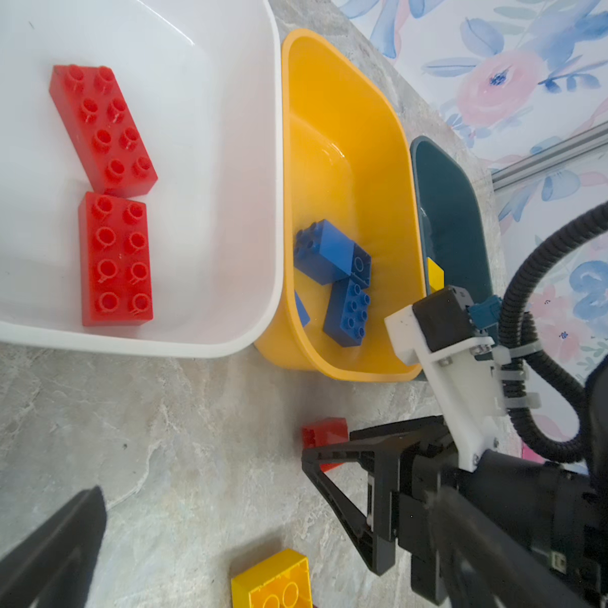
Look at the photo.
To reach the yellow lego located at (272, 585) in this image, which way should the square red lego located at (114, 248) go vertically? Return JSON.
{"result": "down"}
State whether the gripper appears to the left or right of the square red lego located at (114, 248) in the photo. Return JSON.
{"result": "right"}
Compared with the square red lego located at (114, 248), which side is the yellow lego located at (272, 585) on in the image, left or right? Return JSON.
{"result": "right"}
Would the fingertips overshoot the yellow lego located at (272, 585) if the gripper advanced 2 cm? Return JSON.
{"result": false}
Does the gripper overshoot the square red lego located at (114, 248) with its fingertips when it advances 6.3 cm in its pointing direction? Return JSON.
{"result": false}
